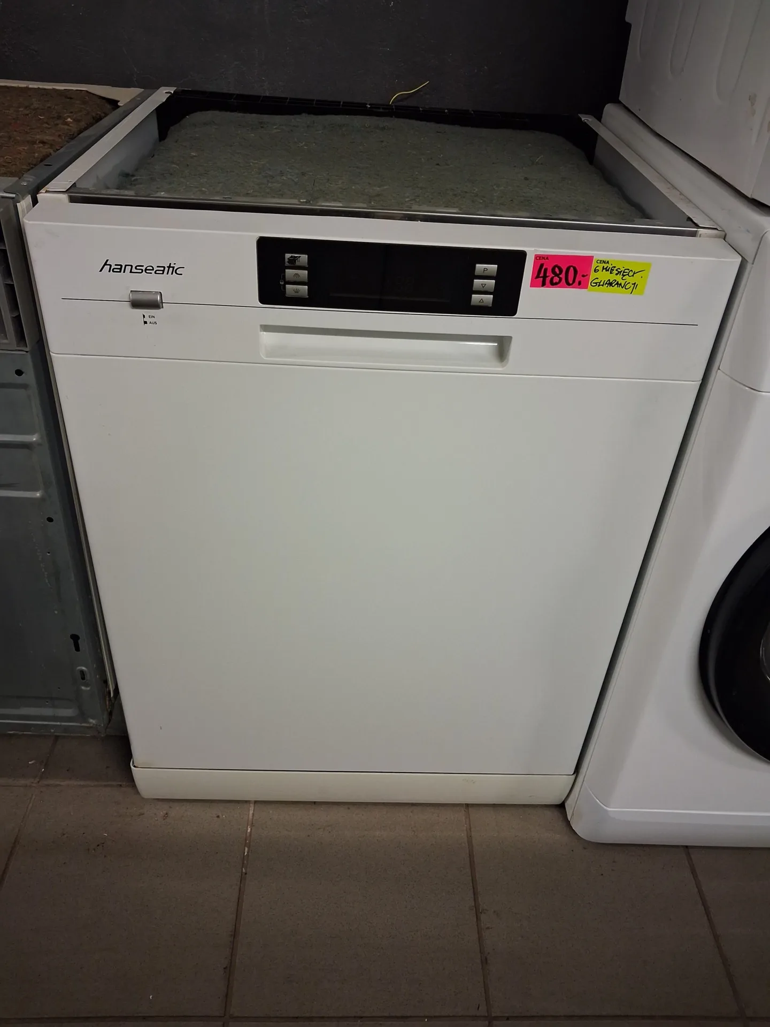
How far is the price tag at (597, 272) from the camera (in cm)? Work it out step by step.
Edge pixels: (531, 269), (648, 278)
True size ≈ 10.0 cm
Size in pixels = sqrt((648 - 531)^2 + (278 - 269)^2) = 117 px
Focal length ≈ 800 px
Depth = focal length * true size / size in pixels = 800 * 10.0 / 117 = 68.4 cm
